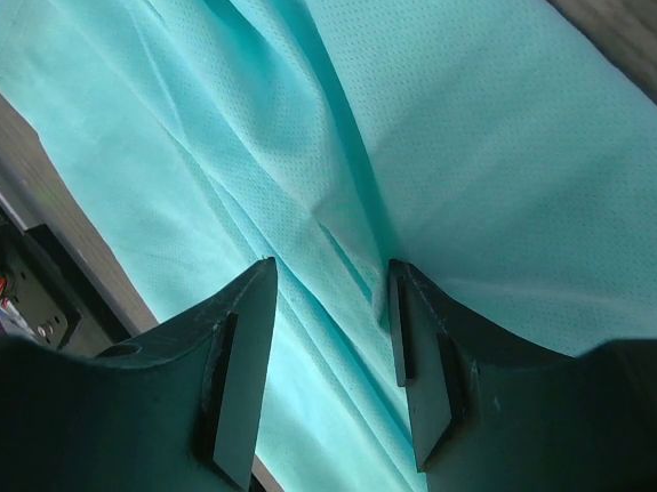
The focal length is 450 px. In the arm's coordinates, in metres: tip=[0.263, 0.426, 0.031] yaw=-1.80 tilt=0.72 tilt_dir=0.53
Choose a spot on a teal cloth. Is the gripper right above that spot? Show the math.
Teal cloth: pixel (330, 109)
Spot straight below the gripper: (342, 264)
Error right in the picture ≈ -0.006 m
Error up in the picture ≈ 0.052 m
Picture right, in the arm's axes = (cos(yaw), sin(yaw)) = (cos(-1.80), sin(-1.80)) = (-0.227, -0.974)
Picture up, in the arm's axes = (-sin(yaw), cos(yaw)) = (0.974, -0.227)
Move = error right * picture right + error up * picture up = -0.006 * (-0.227, -0.974) + 0.052 * (0.974, -0.227) = (0.052, -0.006) m
New position = tip + move = (0.263, 0.426) + (0.052, -0.006) = (0.315, 0.420) m
Distance to move = sqrt(0.052^2 + (-0.006)^2) = 0.052 m
Lined up (within 0.02 m)? 0.052 >= 0.02, so no
